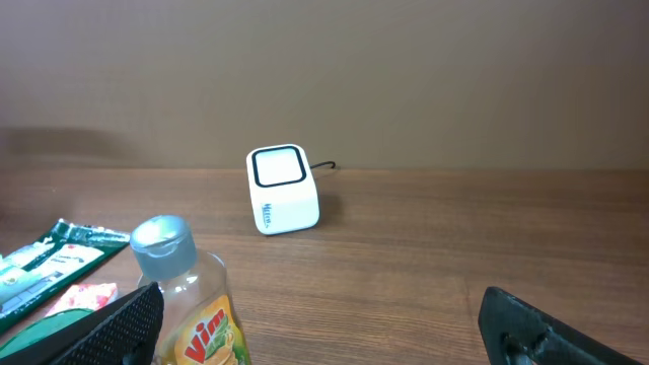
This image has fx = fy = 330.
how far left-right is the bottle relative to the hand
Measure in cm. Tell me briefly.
I'd say 7.0 cm to the left.

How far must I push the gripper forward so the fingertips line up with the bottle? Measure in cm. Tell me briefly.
Roughly 6.3 cm.

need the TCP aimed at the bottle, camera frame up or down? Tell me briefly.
The answer is down.

